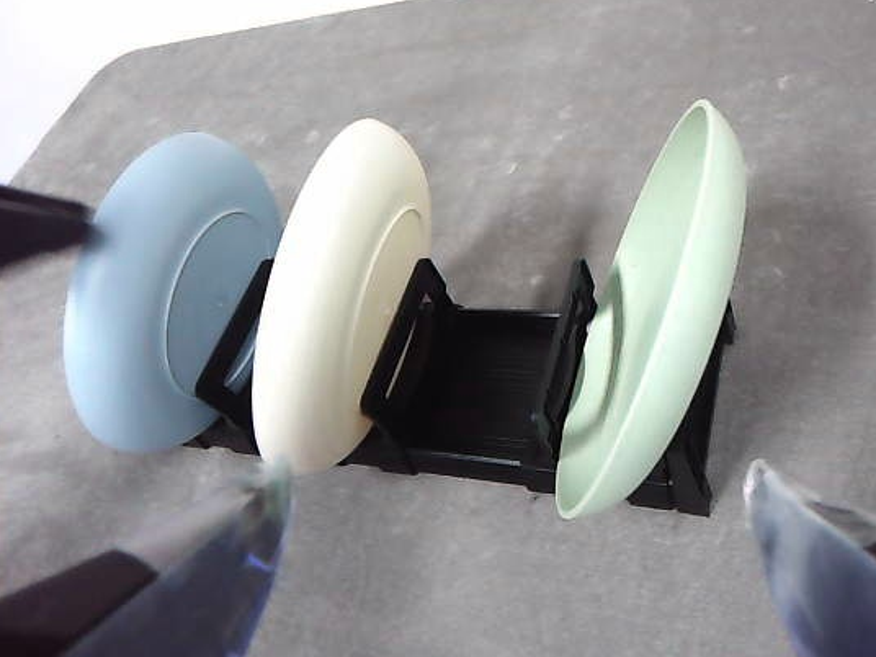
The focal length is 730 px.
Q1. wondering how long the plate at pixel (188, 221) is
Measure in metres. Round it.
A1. roughly 0.18 m

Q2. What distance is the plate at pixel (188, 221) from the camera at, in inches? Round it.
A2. roughly 16 in

